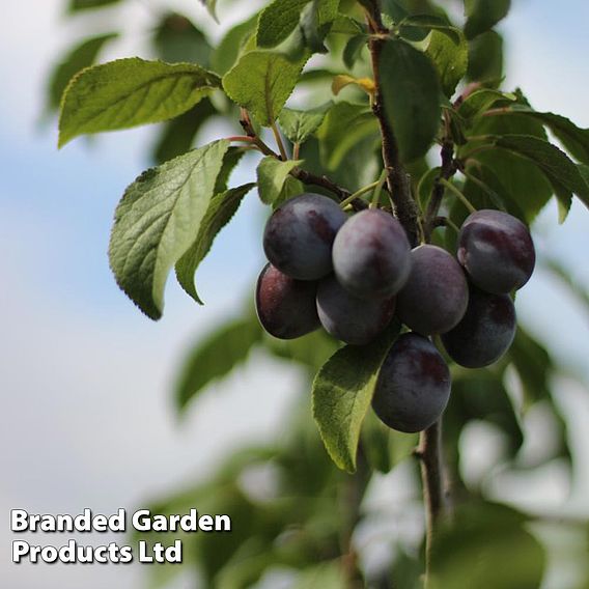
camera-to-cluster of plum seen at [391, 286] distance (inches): 24.7
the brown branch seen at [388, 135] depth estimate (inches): 26.3
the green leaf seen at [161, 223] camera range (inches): 26.0
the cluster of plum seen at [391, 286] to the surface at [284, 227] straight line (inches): 2.0
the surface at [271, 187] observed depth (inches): 25.7
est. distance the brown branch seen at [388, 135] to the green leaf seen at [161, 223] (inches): 4.0
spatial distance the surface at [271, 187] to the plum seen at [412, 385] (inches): 3.9
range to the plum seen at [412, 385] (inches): 25.6
